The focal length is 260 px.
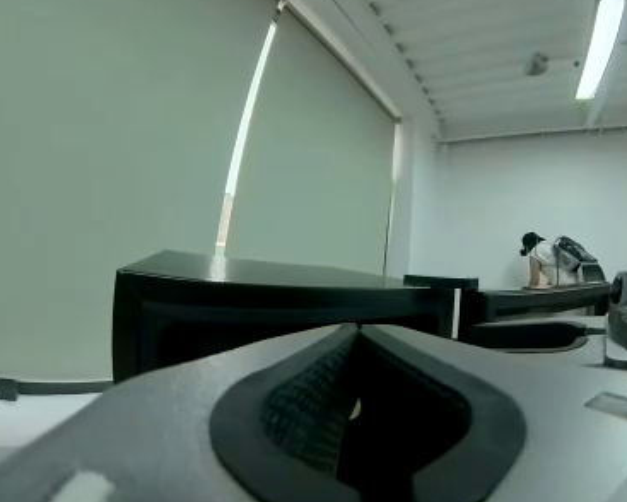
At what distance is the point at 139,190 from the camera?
895 millimetres

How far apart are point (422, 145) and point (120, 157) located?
278.3cm

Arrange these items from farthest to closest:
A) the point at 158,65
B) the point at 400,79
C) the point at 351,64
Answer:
the point at 400,79
the point at 351,64
the point at 158,65

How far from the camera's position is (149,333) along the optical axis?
18.2cm

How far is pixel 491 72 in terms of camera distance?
173.8 centimetres

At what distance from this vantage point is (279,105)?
1.326 metres

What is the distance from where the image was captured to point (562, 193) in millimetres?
2113

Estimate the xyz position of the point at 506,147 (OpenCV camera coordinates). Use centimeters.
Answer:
(242.5, -123.8, 252.0)

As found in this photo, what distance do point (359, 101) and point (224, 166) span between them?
4.664 ft

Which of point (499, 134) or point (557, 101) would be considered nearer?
point (557, 101)

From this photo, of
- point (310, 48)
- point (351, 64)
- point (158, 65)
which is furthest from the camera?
point (351, 64)

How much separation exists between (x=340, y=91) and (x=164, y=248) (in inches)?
63.82

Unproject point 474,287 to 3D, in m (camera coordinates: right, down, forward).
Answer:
(0.202, 0.054, 0.294)

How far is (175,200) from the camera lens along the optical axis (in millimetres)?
1009

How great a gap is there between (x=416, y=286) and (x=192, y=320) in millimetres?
257

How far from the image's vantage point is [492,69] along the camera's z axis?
5.544 feet

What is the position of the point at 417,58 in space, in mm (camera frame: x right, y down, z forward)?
(944, -1780, 1853)

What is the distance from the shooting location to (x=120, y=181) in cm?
83.7

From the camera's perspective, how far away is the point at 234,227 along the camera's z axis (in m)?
1.238

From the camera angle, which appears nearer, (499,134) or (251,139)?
(251,139)

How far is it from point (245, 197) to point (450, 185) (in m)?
2.799

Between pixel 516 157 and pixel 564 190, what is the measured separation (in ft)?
2.335

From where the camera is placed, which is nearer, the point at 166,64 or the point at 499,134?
the point at 166,64
